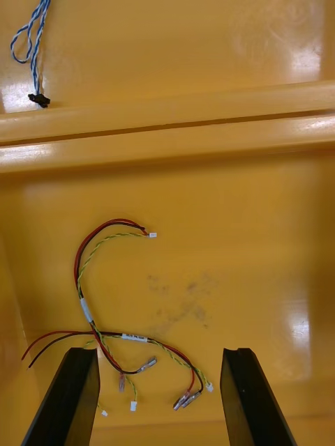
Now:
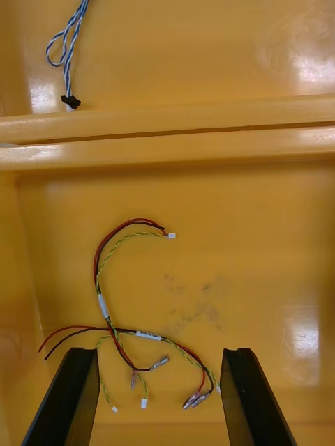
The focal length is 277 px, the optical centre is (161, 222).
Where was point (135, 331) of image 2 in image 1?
[120, 334]
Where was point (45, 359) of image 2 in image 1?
[29, 367]
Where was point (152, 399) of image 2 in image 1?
[142, 401]
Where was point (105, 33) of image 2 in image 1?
[72, 26]
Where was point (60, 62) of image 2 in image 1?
[26, 58]
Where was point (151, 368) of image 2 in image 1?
[139, 370]
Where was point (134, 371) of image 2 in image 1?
[122, 374]
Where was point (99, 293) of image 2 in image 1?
[81, 296]
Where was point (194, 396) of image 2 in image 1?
[184, 397]
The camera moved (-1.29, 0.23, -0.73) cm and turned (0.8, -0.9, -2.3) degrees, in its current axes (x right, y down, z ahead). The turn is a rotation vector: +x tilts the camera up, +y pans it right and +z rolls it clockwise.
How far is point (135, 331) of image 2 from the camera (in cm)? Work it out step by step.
Match in image 1: (120, 334)
Lens distortion: small
Without the rotation = (120, 334) rotated by (-0.8, 0.9, 2.3) degrees = (120, 337)
Disparity in x = 120 − 135 = -15 px
Pixels from centre = 120 − 161 = -41 px
Depth = (focal length × move right − pixels from centre × move ahead) ÷ disparity = (277 × (-1.29) − (-41) × (-0.73)) ÷ (-15) = (-357.33 − 29.93) ÷ (-15) = -387.26 ÷ (-15) = 25.8 cm
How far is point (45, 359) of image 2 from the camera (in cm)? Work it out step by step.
Match in image 1: (29, 367)
Lens distortion: small
Without the rotation = (29, 367) rotated by (-0.8, 0.9, 2.3) degrees = (28, 366)
Disparity in x = 28 − 45 = -17 px
Pixels from centre = 28 − 161 = -133 px
Depth = (focal length × move right − pixels from centre × move ahead) ÷ disparity = (277 × (-1.29) − (-133) × (-0.73)) ÷ (-17) = (-357.33 − 97.09) ÷ (-17) = -454.42 ÷ (-17) = 26.7 cm
